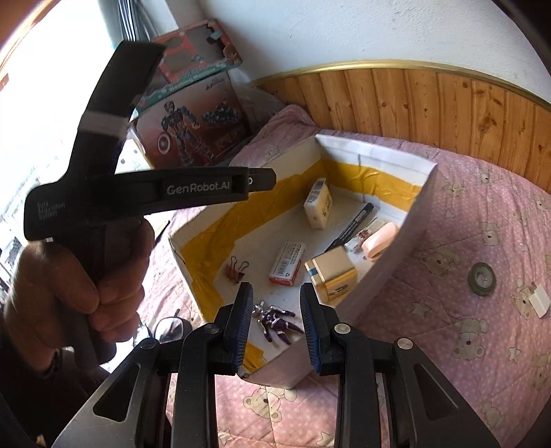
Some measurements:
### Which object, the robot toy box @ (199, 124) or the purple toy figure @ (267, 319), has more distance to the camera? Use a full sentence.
Looking at the robot toy box @ (199, 124) and the purple toy figure @ (267, 319), the one further back is the robot toy box.

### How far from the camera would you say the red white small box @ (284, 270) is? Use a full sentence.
The depth of the red white small box @ (284, 270) is 11.8 inches.

